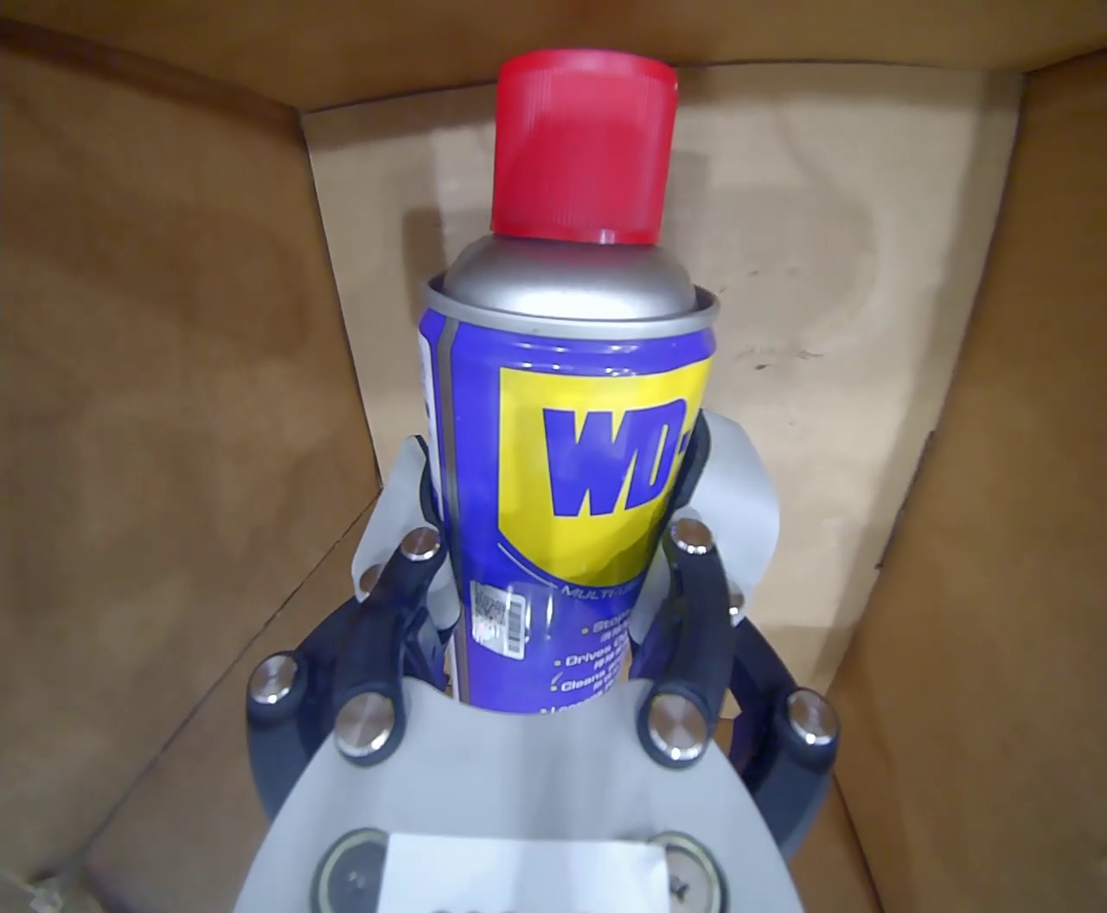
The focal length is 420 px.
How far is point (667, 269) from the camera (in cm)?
7.5
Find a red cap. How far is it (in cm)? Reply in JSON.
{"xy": [582, 122], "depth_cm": 6.4}
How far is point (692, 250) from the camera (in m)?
0.126
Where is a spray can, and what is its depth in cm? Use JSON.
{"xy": [566, 343], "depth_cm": 6.6}
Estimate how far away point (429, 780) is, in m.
0.052
